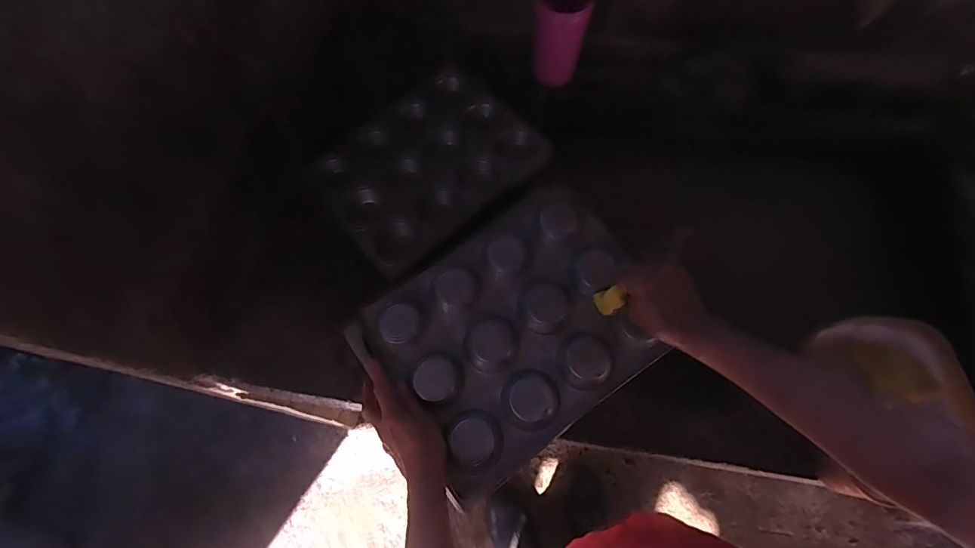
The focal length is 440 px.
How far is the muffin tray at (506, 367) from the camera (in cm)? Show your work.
Endpoints: (358, 359), (584, 202)
Actual size ≈ 32.3 cm
Apparent size = √((584 - 358)² + (359 - 202)²) = 275 px
Distance = focal length × actual size / apparent size = 440 × 32.3 / 275 = 51.7 cm
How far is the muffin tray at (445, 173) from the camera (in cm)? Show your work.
Endpoints: (345, 231), (508, 107)
Actual size ≈ 31.4 cm
Apparent size = √((508 - 345)² + (231 - 107)²) = 205 px
Distance = focal length × actual size / apparent size = 440 × 31.4 / 205 = 67.4 cm
